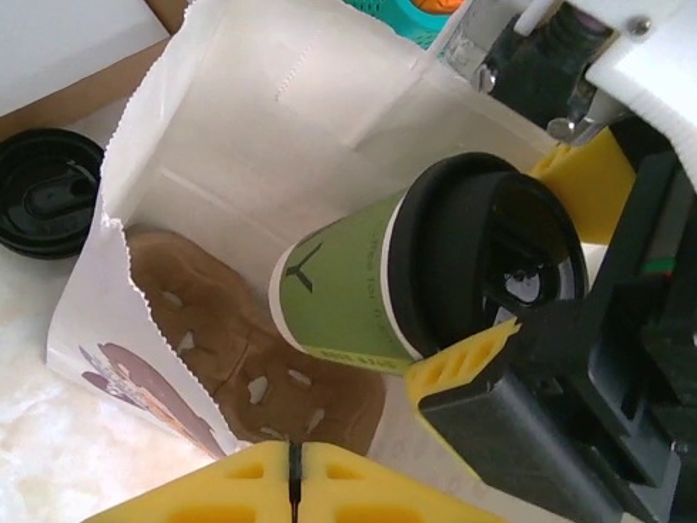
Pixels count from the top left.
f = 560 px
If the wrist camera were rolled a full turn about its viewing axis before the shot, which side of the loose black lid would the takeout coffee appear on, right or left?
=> right
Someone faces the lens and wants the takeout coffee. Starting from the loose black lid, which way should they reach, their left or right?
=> left
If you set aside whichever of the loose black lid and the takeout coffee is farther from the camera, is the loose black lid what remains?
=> no
